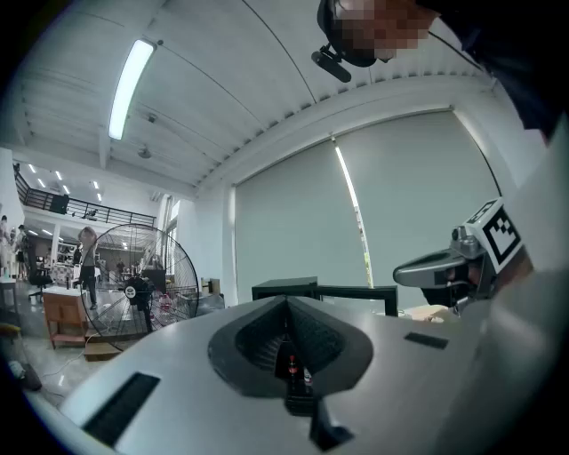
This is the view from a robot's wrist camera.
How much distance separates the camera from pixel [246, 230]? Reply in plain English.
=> It's about 197 cm away.
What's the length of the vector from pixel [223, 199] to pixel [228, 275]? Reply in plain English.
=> Straight line: 124 cm.
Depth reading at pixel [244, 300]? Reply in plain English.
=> I'd say 183 cm.
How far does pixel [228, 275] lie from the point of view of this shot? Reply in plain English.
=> The camera is 190 cm from pixel [228, 275].
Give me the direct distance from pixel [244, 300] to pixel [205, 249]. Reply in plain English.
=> Estimated: 113 cm.
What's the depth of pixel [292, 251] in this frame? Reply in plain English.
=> Pixel [292, 251] sits about 152 cm away.
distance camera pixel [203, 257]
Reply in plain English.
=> 220 cm from the camera.
